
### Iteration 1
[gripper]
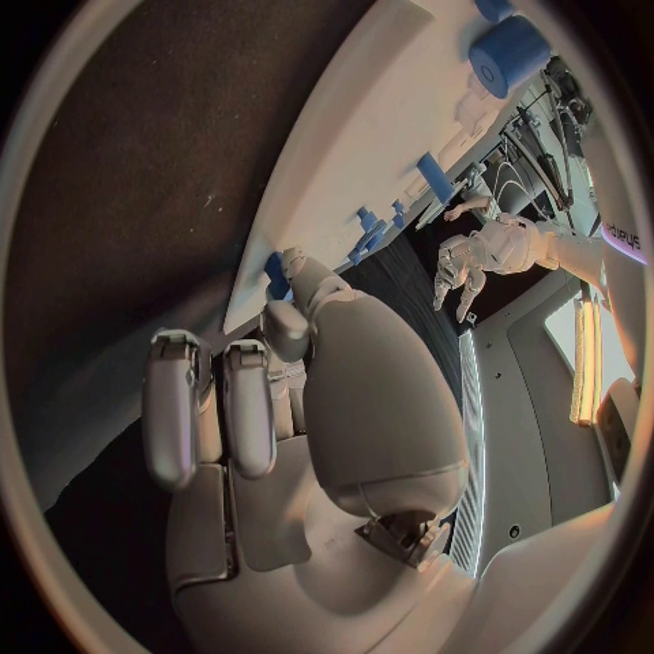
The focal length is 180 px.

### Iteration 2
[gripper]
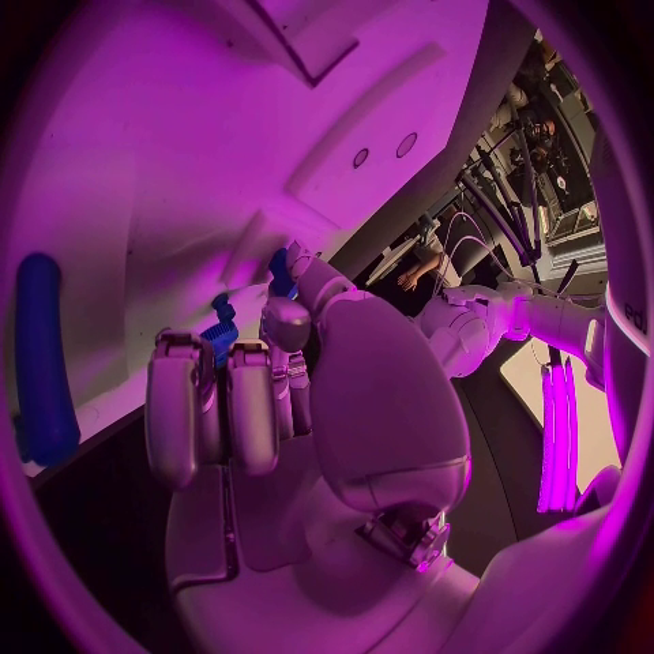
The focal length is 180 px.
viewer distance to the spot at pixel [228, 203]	7.2 centimetres
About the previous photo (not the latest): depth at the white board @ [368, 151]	7.6 centimetres
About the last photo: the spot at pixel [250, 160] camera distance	6.2 centimetres
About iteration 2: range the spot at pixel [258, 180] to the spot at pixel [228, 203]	1.7 centimetres
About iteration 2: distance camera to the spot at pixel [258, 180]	7.3 centimetres
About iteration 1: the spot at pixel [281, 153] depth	6.4 centimetres
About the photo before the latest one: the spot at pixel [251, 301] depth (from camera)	16.4 centimetres
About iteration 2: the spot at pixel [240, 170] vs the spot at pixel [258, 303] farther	the spot at pixel [258, 303]
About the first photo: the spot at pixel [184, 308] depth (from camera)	9.6 centimetres
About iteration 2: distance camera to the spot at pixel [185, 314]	10.8 centimetres
